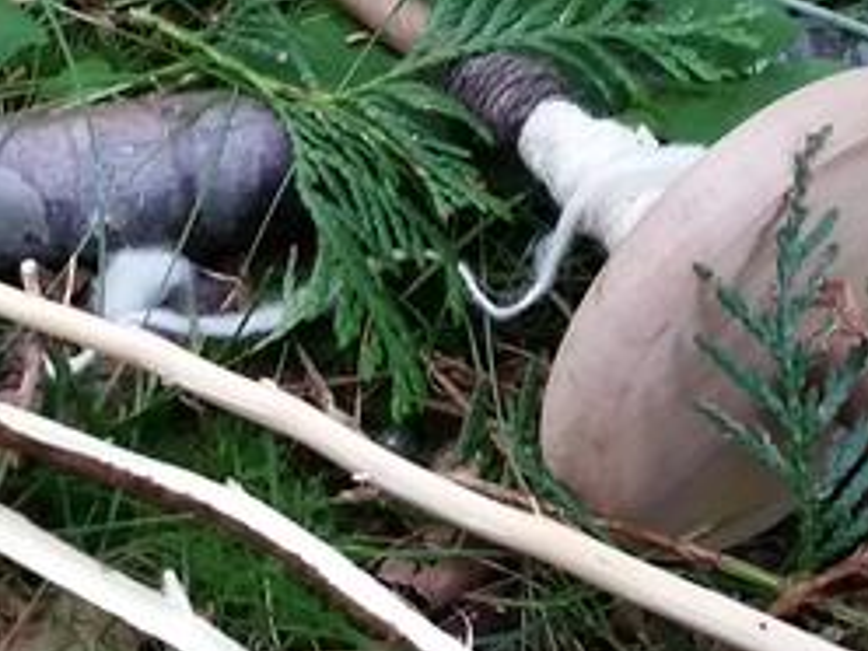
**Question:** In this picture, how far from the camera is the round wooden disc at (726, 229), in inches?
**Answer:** The camera is 14.7 in from the round wooden disc at (726, 229).

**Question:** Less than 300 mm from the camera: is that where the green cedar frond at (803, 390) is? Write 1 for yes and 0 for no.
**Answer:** 0

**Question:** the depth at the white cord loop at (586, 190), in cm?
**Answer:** Maybe 41.4 cm.

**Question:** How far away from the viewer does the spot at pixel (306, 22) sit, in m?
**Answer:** Approximately 0.461 m.

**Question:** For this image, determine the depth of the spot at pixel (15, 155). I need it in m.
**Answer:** Estimated at 0.442 m.

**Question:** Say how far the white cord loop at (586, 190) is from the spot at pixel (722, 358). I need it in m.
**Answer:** approx 0.046 m

